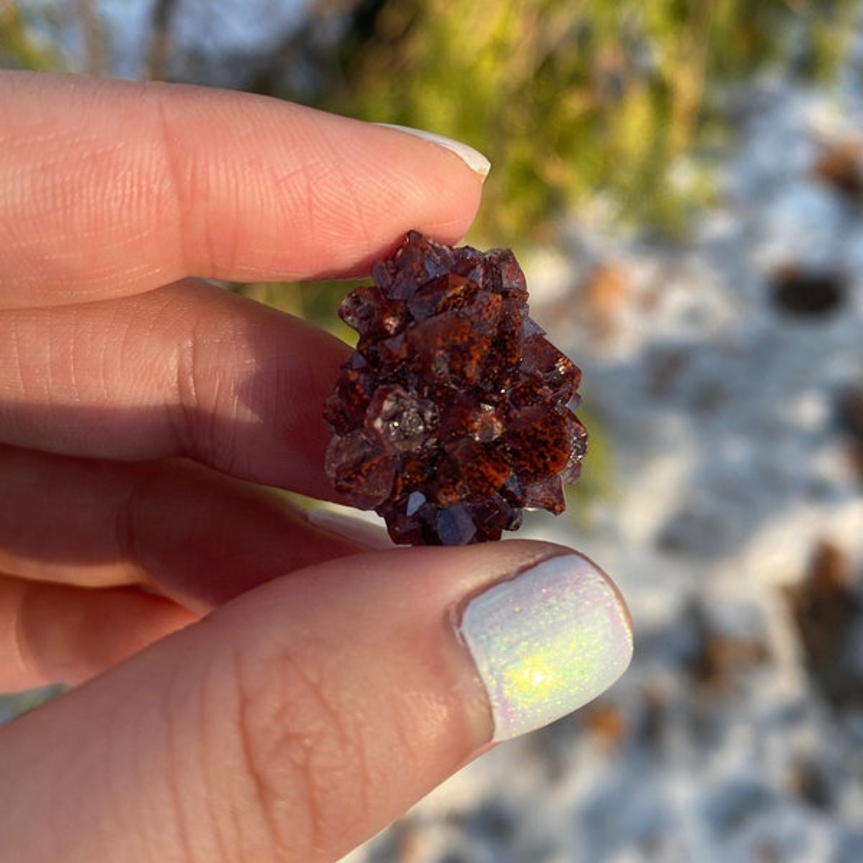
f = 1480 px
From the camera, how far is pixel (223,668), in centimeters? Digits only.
11.8

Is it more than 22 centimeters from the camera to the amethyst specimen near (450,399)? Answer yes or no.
no

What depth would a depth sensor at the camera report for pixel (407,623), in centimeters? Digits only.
11.9

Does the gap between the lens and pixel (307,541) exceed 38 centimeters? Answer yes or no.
no

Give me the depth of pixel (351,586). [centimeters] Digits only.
12.0

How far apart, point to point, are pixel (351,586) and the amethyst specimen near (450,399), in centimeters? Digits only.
1.9

